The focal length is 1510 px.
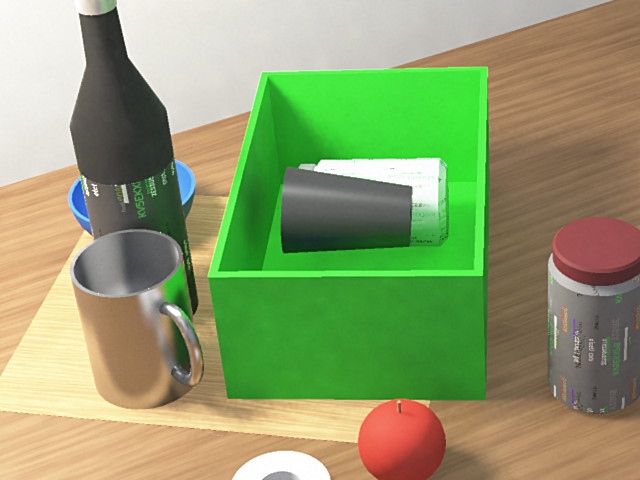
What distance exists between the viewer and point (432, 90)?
1.33 meters

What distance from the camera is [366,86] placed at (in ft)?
4.38

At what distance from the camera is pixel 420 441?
1.05 m

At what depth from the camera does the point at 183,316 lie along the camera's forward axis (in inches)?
43.75

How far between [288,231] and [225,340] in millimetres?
118

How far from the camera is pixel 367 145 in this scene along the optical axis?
1.37 metres

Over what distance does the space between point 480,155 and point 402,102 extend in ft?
0.52

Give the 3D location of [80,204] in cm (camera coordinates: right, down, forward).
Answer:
(-21.6, -3.2, 135.6)

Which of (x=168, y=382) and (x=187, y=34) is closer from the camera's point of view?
(x=168, y=382)

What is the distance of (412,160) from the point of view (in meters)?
1.28

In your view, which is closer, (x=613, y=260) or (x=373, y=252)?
(x=613, y=260)

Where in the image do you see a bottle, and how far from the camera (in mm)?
(124,140), 1137 mm

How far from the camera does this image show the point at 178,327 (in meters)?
1.11

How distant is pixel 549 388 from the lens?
3.782 feet

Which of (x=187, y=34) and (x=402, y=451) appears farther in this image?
(x=187, y=34)

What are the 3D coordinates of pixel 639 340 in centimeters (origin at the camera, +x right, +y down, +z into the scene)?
(23.1, 7.3, 109.1)

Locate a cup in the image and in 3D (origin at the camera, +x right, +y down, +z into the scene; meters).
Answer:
(343, 212), at (0.019, -0.022, 1.205)

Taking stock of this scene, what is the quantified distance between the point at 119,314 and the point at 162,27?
0.60m
